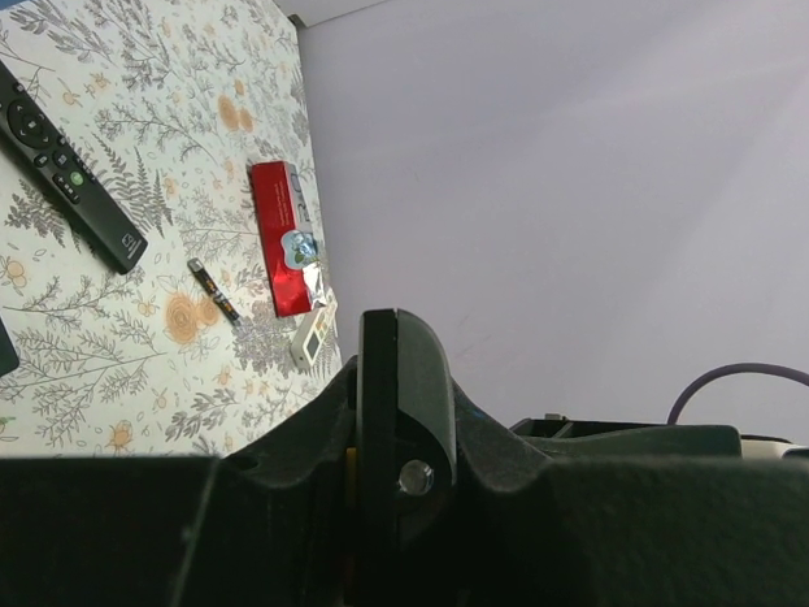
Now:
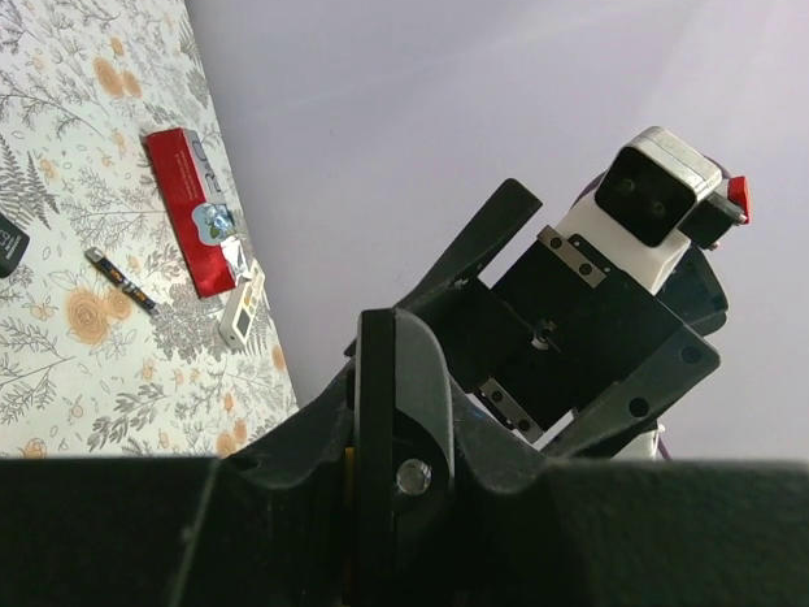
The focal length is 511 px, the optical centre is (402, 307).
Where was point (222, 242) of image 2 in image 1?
[304, 267]
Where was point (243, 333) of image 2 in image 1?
[311, 355]
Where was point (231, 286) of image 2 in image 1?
[307, 309]
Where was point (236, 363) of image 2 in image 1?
[301, 383]
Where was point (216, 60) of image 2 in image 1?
[319, 104]
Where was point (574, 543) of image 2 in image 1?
on the gripper
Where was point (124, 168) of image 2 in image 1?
[229, 192]
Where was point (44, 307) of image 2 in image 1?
[149, 305]
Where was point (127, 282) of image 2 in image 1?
[219, 293]
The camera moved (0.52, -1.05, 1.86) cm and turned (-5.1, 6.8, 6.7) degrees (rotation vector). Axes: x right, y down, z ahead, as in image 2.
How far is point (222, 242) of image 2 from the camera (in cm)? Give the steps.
In image 1: (304, 267)
Lens distortion: small
With the camera's turn undone = (304, 267) rotated by (5.1, -6.8, -6.7) degrees = (231, 235)
Parallax in x = 231 - 222 = 9 px, too small to triangulate
Depth by eye ≈ 58.1 cm
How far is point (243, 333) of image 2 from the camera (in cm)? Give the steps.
In image 1: (311, 355)
Lens distortion: small
With the camera's turn undone = (311, 355) rotated by (5.1, -6.8, -6.7) degrees = (251, 324)
Parallax in y = 324 - 333 = -9 px, too small to triangulate
Depth by eye ≈ 62.5 cm
